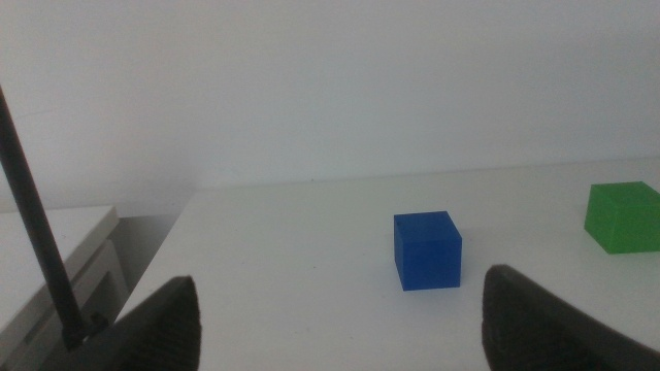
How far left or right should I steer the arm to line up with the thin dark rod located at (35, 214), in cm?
Left 27cm.
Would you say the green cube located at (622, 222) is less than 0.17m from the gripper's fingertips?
Nope.
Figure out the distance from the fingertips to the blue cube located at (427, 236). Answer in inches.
Around 12in.
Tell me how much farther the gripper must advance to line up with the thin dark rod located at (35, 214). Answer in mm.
Around 287mm.
